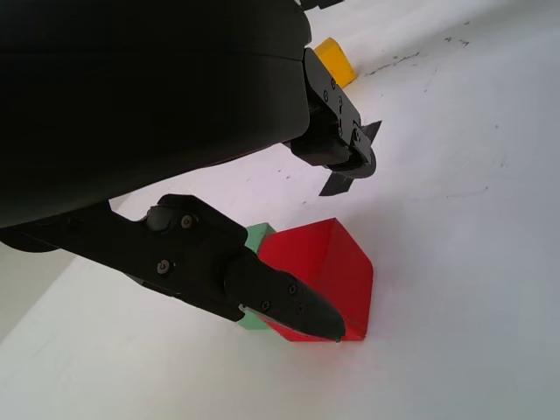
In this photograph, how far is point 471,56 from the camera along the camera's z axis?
0.290 meters

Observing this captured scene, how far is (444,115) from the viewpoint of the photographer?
0.259 meters

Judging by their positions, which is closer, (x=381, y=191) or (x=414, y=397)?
(x=414, y=397)

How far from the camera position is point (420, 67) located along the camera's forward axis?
32.4 cm

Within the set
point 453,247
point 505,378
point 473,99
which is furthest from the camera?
point 473,99

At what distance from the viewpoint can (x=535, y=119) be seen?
8.14 inches

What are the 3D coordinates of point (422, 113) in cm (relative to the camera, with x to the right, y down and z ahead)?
(11.6, -7.6, 27.8)

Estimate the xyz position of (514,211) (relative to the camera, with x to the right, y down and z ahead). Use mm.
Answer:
(121, 2, 175)

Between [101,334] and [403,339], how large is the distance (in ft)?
0.943

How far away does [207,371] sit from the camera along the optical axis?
22.3cm

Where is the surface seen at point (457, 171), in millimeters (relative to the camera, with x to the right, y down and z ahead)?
(112, -22, 215)

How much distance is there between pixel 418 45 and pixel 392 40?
5.1 centimetres

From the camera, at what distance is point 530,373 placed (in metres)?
0.128

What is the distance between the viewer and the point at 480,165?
20.7 cm

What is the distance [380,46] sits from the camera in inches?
15.90

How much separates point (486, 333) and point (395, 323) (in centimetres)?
4.0

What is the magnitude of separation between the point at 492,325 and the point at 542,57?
0.206m

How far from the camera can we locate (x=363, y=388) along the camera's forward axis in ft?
0.522

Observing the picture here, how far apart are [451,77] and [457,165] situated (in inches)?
4.40

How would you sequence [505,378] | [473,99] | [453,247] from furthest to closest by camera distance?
[473,99], [453,247], [505,378]

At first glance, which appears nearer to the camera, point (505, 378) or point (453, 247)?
point (505, 378)

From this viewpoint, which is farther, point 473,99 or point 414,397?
point 473,99
